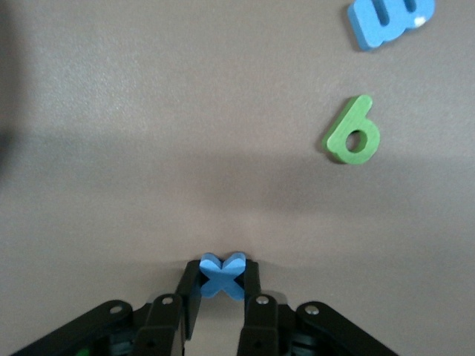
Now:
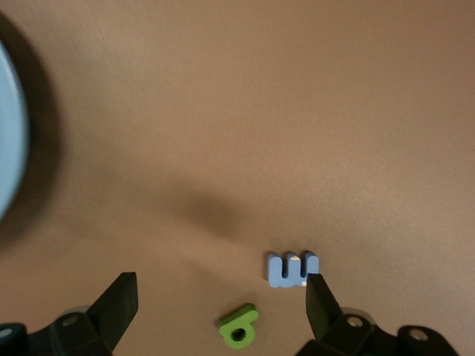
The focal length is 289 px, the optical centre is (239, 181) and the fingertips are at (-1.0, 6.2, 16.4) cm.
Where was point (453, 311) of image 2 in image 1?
out of view
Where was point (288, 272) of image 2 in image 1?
[388, 15]
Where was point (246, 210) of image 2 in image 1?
out of view
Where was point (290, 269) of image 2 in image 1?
[389, 8]
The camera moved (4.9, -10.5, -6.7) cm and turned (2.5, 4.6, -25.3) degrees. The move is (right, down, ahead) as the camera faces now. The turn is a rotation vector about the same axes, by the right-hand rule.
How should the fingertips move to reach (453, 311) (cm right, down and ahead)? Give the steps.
In image 1: out of view, so can't triangulate
Depth ≈ 23.3 cm
Right of the camera ≈ 17.5 cm
Down from the camera ≈ 10.7 cm
Offset = (right, down, depth) - fingertips = (17.5, 10.7, 23.3) - (-1.0, 6.2, 16.4) = (18.5, 4.5, 6.9) cm
Between the fingers? no
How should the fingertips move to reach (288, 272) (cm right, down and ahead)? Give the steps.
In image 1: (388, 15)
Lens distortion: small
Without the rotation = (388, 15) rotated by (-2.5, -4.6, 25.3) degrees = (408, 107)
Shift in y = 107 - 272 = -165 px
Pixels from centre = 107 - 181 = -74 px
Depth = (focal length * move down - pixels from centre * move ahead) / shift = (289 * (-10.5) - (-74) * (-6.7)) / (-165) = (-3034.5 - 495.8) / (-165) = -3530.3 / (-165) = 21.4 cm
Right of the camera = (x - centre x) * depth / focal length = (288 - 239) * 21.4 / 289 = 3.6 cm
Down from the camera = (y - centre y) * depth / focal length = (272 - 181) * 21.4 / 289 = 6.7 cm
Offset = (right, down, depth) - fingertips = (3.6, 6.7, 21.4) - (-1.0, 6.2, 16.4) = (4.6, 0.5, 5.0) cm
Between the fingers? no
